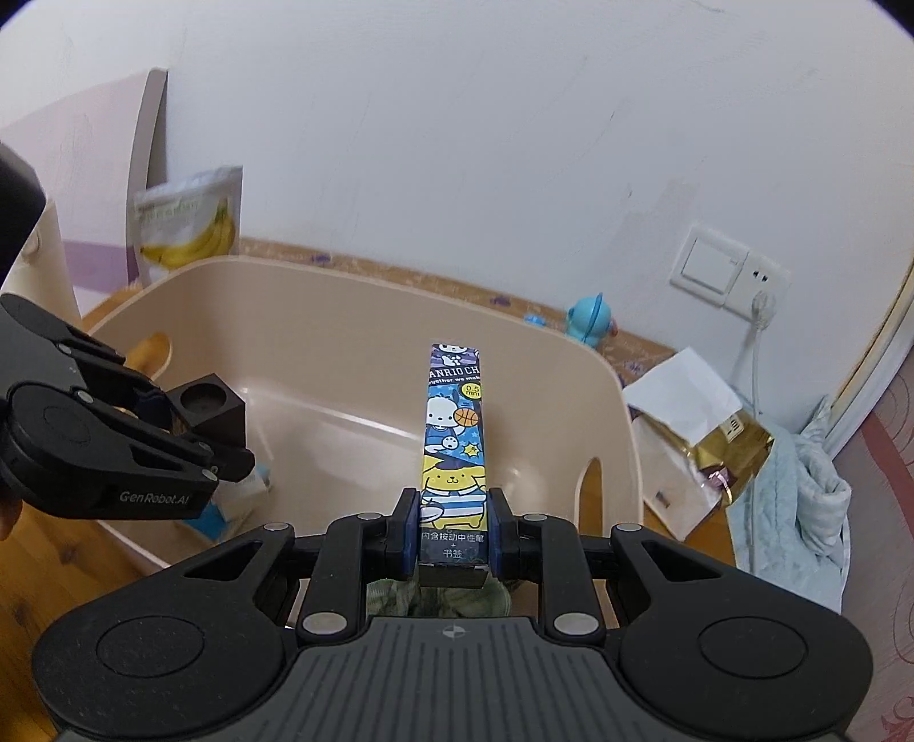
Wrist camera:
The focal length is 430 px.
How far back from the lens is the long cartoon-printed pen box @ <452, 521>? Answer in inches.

4.8 in

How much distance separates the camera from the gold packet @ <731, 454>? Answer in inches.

11.2 in

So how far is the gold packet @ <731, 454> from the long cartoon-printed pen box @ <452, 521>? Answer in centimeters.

27.6 cm

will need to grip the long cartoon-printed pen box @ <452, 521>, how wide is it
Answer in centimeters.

2.0 cm

